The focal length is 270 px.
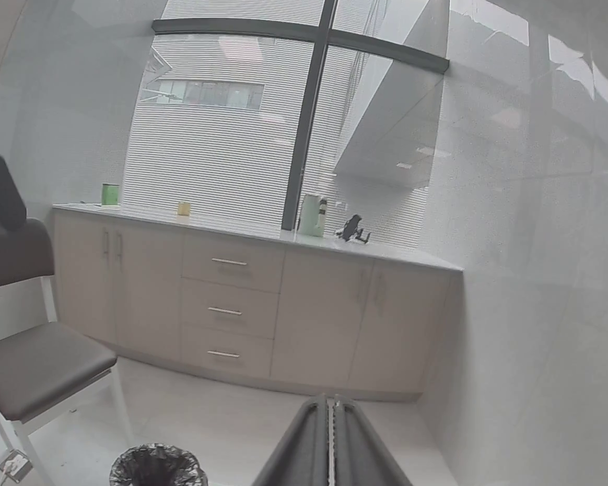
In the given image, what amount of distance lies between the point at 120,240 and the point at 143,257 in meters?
0.146

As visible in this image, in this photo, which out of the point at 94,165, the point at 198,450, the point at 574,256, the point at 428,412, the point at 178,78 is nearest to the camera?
the point at 574,256

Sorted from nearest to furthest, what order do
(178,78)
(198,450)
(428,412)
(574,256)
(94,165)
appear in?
(574,256) → (198,450) → (428,412) → (94,165) → (178,78)

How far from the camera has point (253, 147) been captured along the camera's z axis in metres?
1.582

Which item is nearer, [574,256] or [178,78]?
[574,256]

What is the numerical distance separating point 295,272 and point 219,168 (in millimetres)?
930

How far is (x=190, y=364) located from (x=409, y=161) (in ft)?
5.426

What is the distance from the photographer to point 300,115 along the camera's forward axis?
142.8 cm

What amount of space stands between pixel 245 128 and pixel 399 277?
4.026 ft

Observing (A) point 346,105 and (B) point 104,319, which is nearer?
(B) point 104,319

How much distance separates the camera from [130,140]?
154.9cm

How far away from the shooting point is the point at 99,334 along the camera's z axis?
1.222 meters

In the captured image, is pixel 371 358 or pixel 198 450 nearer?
pixel 198 450

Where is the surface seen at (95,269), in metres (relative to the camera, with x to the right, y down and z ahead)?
(-1.048, 0.117, 1.168)

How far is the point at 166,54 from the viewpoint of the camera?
1.524 metres

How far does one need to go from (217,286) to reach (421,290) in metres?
0.879

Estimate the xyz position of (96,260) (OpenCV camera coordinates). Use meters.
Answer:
(-1.035, 0.073, 1.161)

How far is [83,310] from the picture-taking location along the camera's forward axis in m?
1.208

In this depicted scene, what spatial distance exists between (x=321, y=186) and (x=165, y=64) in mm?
1365

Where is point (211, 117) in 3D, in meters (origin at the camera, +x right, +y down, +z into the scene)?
(-0.584, -0.784, 1.572)

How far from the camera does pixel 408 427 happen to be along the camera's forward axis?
984 millimetres

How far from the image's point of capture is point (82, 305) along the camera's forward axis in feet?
3.951

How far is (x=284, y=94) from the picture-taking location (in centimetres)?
148.4
